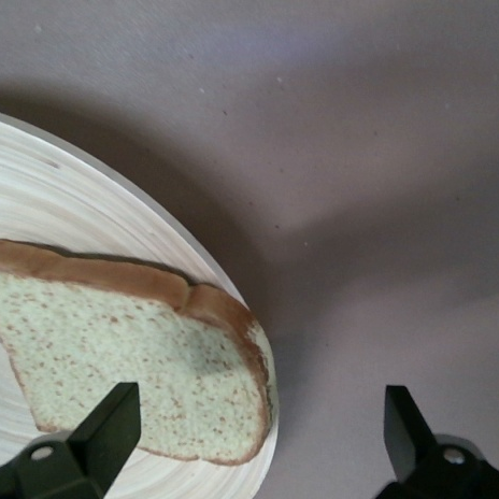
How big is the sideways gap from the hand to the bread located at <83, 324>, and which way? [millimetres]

About 82 mm left.

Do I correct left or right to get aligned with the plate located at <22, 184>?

Easy: left.

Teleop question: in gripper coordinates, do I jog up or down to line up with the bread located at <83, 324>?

Move the gripper up.

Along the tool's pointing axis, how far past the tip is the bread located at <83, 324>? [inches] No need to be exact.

About 1 in, forward only.

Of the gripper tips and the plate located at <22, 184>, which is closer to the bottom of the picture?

The gripper tips are nearer the bottom of the picture than the plate located at <22, 184>.

